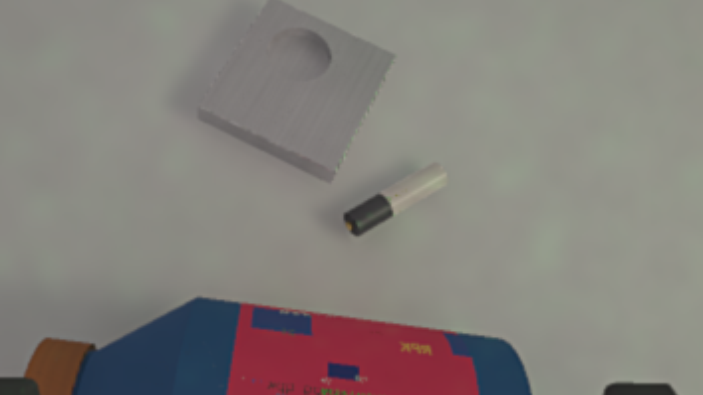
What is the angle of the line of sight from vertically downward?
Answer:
26°
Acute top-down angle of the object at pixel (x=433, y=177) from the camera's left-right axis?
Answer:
35°
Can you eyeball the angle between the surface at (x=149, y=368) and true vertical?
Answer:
51°
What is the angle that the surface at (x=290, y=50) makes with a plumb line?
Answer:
90°
